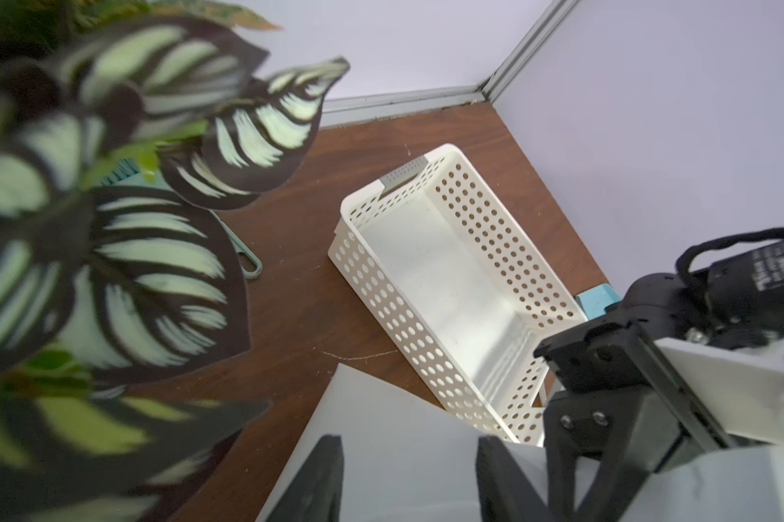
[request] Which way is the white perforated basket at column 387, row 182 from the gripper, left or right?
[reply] left
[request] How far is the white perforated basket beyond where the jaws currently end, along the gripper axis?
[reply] 27.6 cm
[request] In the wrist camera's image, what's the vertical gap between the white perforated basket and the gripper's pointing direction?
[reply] up: 0.3 cm
